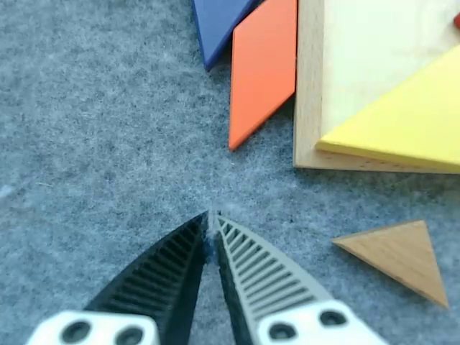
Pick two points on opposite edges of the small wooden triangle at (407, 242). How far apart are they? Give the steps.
Actual size ≈ 2.3 cm
Edge pixels: (388, 275), (421, 220)
Size in the image = √((421 − 388)² + (275 − 220)²) = 64 px
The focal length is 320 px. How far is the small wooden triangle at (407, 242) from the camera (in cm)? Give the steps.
Distance = focal length × actual size ÷ size in the image = 320 × 2.3 ÷ 64 = 11.5 cm
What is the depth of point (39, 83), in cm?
13.8
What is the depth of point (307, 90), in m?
0.123
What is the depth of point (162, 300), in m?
0.080
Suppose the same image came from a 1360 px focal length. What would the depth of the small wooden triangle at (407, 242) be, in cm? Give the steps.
Distance = focal length × actual size ÷ size in the image = 1360 × 2.3 ÷ 64 = 48.9 cm
